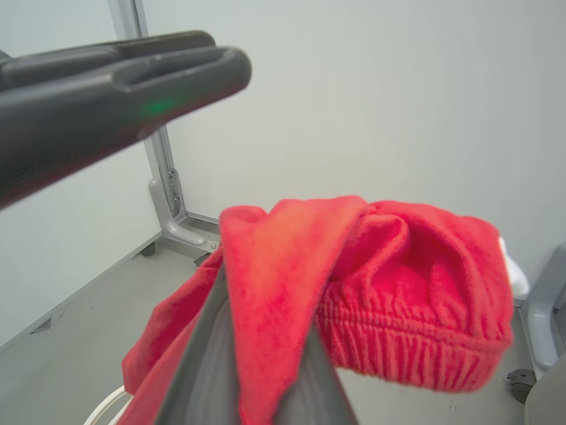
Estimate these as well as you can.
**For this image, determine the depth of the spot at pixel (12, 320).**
About 49.6 cm.

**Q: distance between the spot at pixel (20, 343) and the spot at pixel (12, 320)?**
About 9.9 cm.

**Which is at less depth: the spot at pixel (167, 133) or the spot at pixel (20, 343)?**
The spot at pixel (20, 343).

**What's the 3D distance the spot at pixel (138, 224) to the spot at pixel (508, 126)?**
About 80.1 cm.

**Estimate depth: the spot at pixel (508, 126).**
About 49.3 cm.

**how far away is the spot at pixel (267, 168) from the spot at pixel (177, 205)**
About 35.6 cm.

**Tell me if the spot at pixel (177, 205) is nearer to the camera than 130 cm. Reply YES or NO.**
YES.

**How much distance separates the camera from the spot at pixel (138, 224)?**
About 73.1 cm.

